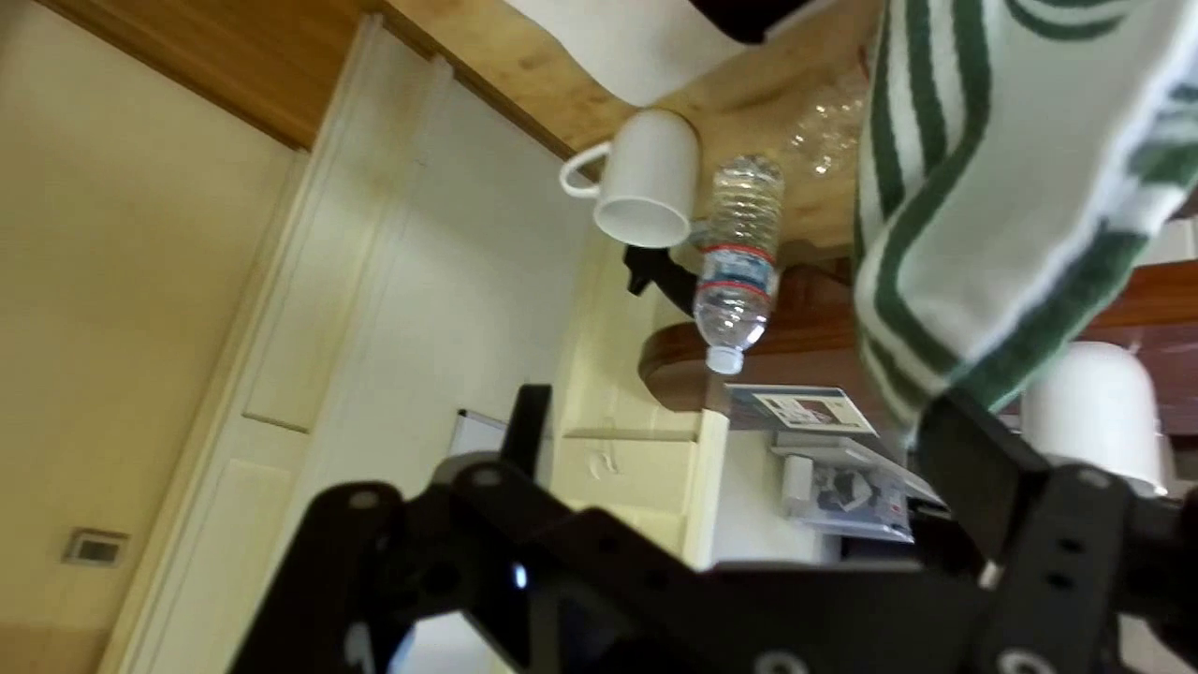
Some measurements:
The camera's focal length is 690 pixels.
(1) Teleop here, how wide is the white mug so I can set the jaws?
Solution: about 110 millimetres
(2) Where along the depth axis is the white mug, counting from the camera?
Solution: about 547 millimetres
